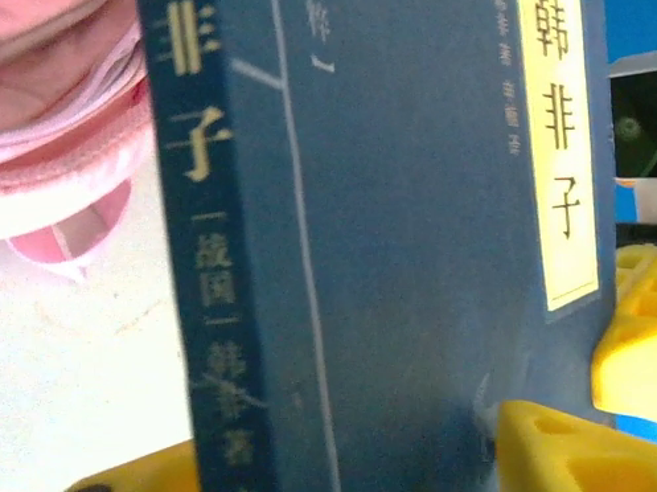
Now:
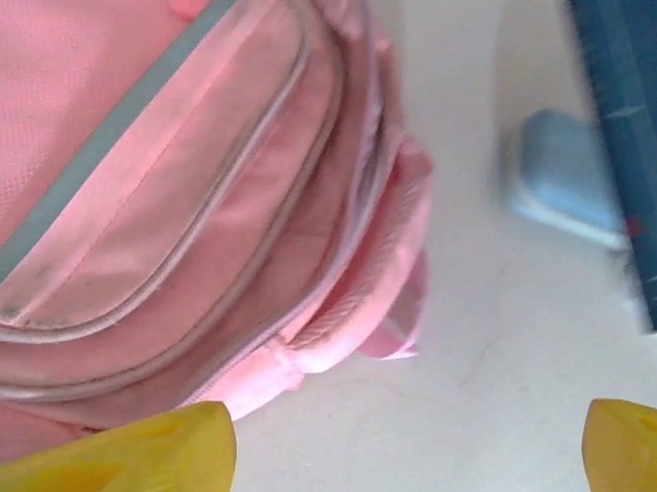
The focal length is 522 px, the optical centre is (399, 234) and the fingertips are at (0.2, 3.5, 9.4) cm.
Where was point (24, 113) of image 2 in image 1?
out of view
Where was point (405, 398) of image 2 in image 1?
[48, 323]
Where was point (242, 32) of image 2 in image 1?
out of view
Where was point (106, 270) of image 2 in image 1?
out of view
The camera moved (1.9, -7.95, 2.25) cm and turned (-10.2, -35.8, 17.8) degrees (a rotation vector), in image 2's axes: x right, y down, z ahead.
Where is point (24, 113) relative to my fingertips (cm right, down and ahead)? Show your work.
In image 1: out of view, so can't triangulate
Depth by eye: about 22.7 cm
Right of the camera: about -16.6 cm
Down from the camera: about -5.4 cm
From the fingertips = (right, down, depth) - fingertips = (-16.6, -5.4, 22.7) - (0.2, 3.5, 9.4) = (-16.8, -8.9, 13.3) cm
Is that point where the fingertips would close? no
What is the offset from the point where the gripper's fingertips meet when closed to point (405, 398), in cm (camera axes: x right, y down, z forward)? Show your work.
In image 1: (48, 323)
Lens distortion: small
With the camera's turn undone = (48, 323) rotated by (10.2, 35.8, -17.8) degrees = (437, 260)
Parallax in y = 260 - 398 = -138 px
Pixels from centre = 260 - 234 = 26 px
Depth = (focal length * move down - pixels from centre * move ahead) / parallax = (522 * (-7.95) - 26 * 2.25) / (-138) = (-4149.9 - 58.5) / (-138) = -4208.4 / (-138) = 30.5 cm
Right of the camera = (x - centre x) * depth / focal length = (405 - 399) * 30.5 / 522 = 0.4 cm
Down from the camera = (y - centre y) * depth / focal length = (398 - 234) * 30.5 / 522 = 9.6 cm
From the fingertips = (right, down, depth) - fingertips = (0.4, 9.6, 30.5) - (0.2, 3.5, 9.4) = (0.2, 6.1, 21.1) cm
Is that point where the fingertips would close? no
